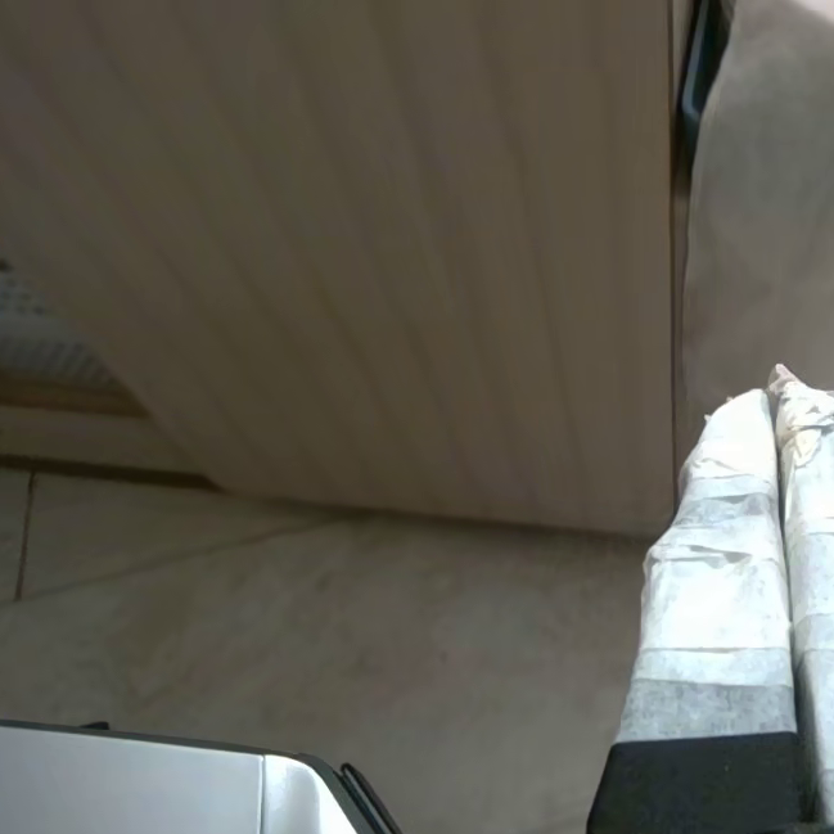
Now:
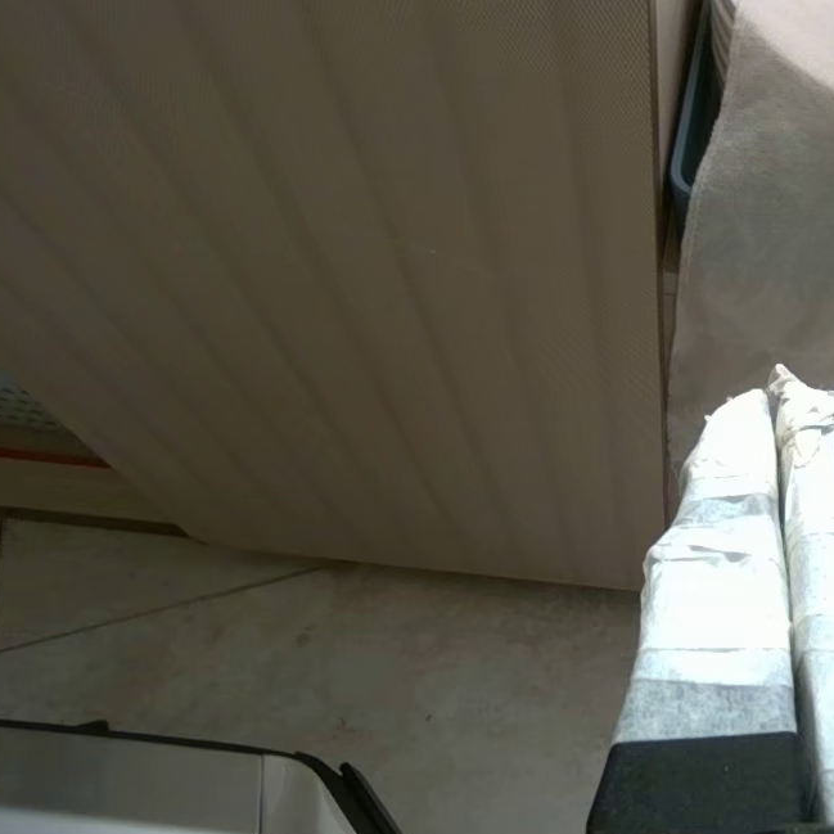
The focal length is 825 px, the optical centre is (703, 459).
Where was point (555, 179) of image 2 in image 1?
[578, 102]
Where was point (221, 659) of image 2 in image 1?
[245, 603]
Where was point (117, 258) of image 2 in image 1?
[167, 189]
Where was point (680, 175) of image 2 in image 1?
[691, 104]
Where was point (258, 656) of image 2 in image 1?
[281, 600]
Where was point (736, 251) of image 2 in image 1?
[743, 176]
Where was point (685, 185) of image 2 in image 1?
[695, 114]
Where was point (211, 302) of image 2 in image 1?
[252, 233]
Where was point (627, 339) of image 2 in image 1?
[641, 265]
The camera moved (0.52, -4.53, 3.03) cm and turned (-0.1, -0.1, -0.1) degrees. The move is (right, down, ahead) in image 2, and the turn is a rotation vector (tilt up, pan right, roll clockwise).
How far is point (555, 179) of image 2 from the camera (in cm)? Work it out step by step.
Same point in image 1: (578, 102)
Lens distortion: small
Without the rotation = (578, 102) rotated by (0.1, 0.1, 0.1) degrees = (580, 100)
Parallax in y = 100 - 179 = -79 px
Pixels from centre = 100 - 459 = -359 px
Depth = (focal length · move down - pixels from centre · move ahead) / parallax = (825 · (-4.53) - (-359) · 3.03) / (-79) = (-3737.25 - (-1087.77)) / (-79) = -2649.48 / (-79) = 33.5 cm
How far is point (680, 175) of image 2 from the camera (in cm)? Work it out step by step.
Same point in image 1: (691, 104)
Lens distortion: small
Without the rotation = (691, 104) rotated by (0.1, 0.1, 0.1) degrees = (693, 102)
Parallax in y = 102 - 175 = -73 px
Pixels from centre = 102 - 459 = -357 px
Depth = (focal length · move down - pixels from centre · move ahead) / parallax = (825 · (-4.53) - (-357) · 3.03) / (-73) = (-3737.25 - (-1081.71)) / (-73) = -2655.54 / (-73) = 36.4 cm
